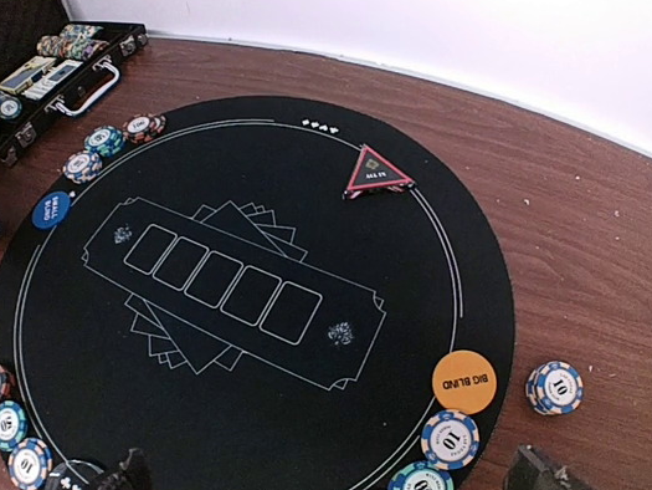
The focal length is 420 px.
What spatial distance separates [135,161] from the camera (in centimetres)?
41.7

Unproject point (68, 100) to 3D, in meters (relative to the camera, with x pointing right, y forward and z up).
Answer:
(-0.347, 0.475, 0.198)

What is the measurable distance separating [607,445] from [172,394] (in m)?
0.336

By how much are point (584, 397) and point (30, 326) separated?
471 mm

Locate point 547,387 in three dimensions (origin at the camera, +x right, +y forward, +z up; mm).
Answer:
(160, 264, -102)

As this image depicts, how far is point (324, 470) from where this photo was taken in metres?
0.252

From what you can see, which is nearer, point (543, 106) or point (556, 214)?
point (556, 214)

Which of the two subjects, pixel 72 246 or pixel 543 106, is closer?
pixel 72 246

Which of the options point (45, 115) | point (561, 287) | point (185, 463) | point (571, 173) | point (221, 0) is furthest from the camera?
point (221, 0)

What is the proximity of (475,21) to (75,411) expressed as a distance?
55.8cm

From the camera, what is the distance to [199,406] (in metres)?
0.277

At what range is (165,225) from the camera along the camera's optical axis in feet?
1.205

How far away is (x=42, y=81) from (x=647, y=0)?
776 mm

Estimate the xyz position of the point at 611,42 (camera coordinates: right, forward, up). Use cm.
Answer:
(32.4, 36.6, 23.2)

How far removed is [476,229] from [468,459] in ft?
0.653

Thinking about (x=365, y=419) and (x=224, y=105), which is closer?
(x=365, y=419)

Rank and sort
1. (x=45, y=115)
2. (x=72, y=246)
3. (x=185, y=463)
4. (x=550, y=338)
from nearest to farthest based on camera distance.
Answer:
(x=185, y=463) → (x=550, y=338) → (x=72, y=246) → (x=45, y=115)

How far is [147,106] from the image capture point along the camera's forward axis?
47.7 cm

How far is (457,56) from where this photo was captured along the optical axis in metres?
0.474

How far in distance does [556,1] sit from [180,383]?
20.48 inches

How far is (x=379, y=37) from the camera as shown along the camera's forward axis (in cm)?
49.5

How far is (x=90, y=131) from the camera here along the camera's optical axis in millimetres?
455

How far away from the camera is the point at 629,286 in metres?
0.327
